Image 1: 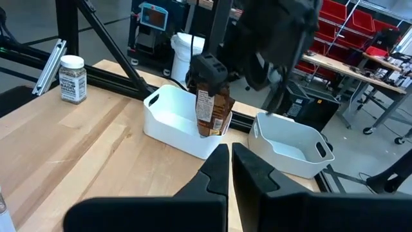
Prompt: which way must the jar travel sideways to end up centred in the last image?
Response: right

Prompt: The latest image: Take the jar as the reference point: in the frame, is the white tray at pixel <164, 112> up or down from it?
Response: down

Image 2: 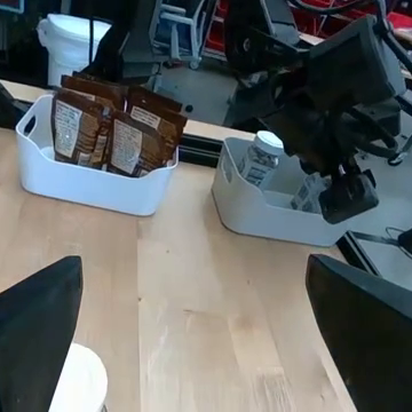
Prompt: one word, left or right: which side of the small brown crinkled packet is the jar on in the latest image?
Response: right

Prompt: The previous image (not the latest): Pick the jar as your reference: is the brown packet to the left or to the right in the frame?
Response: right

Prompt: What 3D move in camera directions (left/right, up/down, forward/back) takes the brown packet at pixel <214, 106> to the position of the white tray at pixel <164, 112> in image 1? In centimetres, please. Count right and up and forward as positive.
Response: -12.9, -0.7, +14.3

